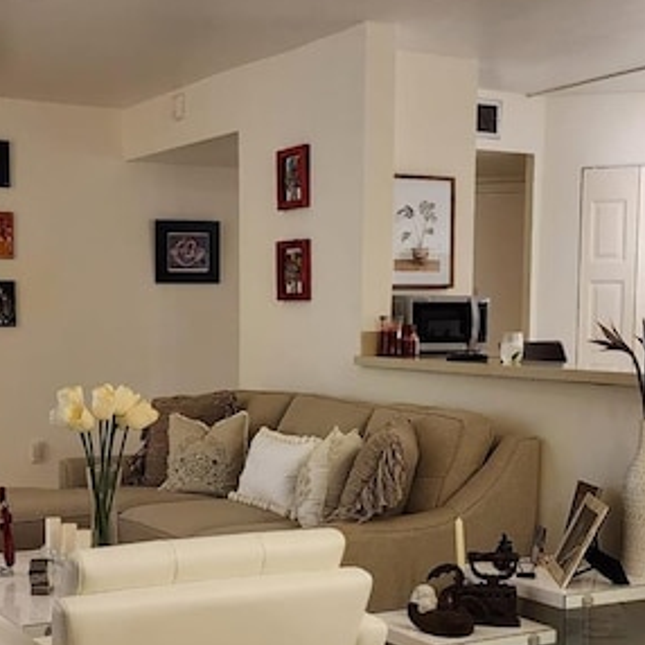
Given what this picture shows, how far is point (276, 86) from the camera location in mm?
6044

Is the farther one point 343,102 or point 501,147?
point 501,147

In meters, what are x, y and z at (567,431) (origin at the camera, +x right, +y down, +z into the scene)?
(0.84, 0.38, 4.25)

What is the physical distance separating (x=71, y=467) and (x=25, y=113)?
2500 millimetres

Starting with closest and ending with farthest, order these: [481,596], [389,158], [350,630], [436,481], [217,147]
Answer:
[350,630]
[481,596]
[436,481]
[389,158]
[217,147]

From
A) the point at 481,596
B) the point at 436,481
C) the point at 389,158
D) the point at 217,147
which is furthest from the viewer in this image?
the point at 217,147

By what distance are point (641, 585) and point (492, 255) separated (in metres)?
5.93

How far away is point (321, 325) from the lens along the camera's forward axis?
5.73 m

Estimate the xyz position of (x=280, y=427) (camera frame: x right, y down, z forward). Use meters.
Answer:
(-0.18, 0.46, 5.48)

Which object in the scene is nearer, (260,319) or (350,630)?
(350,630)

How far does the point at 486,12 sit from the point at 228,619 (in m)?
3.38

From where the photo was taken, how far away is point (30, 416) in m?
7.43

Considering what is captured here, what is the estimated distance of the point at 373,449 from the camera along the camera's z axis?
4.30 metres

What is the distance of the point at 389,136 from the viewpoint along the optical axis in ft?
17.9

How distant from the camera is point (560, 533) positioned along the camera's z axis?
13.8ft

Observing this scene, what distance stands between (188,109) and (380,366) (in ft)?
7.54

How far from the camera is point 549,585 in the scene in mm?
3620

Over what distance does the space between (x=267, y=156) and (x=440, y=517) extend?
102 inches

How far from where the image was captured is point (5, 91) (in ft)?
23.4

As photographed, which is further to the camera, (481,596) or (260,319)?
(260,319)

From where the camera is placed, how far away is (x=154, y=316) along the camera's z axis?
7.81m

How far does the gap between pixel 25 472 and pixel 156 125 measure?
7.12ft

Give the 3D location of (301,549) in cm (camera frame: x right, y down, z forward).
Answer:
(-5, 48, 260)
